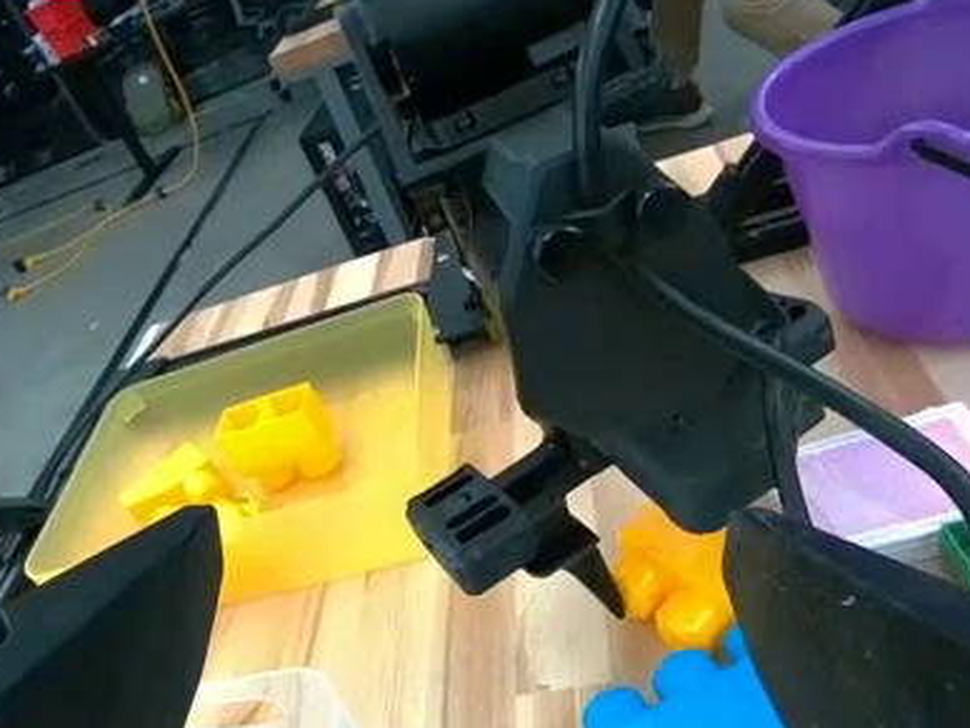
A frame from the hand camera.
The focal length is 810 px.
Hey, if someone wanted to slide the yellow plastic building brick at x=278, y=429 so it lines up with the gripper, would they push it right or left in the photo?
right
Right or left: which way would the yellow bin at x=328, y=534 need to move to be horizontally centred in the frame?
right
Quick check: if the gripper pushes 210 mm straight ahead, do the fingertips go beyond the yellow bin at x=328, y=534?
no
